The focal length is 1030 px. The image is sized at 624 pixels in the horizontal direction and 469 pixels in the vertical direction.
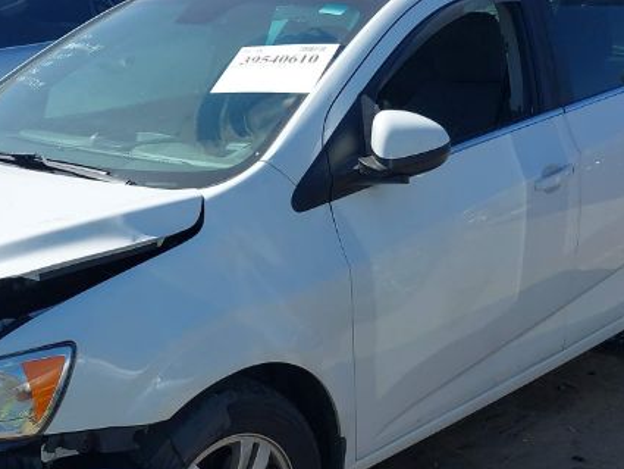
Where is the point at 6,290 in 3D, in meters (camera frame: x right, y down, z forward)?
(-0.72, 0.13, 2.35)

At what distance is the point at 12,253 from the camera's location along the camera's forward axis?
2434 millimetres

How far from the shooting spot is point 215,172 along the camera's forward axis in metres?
2.93

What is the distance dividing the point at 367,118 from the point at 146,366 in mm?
1136

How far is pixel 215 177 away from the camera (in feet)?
9.53

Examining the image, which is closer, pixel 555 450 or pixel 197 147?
pixel 197 147

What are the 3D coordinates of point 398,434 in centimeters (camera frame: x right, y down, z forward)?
(28, 65, 336)

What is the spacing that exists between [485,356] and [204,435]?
1.41 metres

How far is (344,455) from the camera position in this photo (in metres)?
3.10

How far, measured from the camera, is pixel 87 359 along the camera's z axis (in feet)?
7.68

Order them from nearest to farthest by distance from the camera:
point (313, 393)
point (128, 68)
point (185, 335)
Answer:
1. point (185, 335)
2. point (313, 393)
3. point (128, 68)

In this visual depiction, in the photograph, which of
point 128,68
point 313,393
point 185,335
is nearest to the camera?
point 185,335

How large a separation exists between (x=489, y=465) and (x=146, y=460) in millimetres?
1983

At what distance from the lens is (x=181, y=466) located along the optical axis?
8.17 ft

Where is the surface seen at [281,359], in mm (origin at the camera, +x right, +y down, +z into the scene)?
(-83, 338, 2765)

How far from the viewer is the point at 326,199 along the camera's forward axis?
3008 millimetres

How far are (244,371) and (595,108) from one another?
209cm

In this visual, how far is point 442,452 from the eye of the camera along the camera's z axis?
13.5ft

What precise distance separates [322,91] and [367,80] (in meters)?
0.17

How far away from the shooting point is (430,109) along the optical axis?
11.4 ft

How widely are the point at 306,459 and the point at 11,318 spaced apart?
1020 millimetres

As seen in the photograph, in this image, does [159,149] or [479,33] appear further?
[479,33]

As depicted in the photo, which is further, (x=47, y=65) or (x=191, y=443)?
(x=47, y=65)
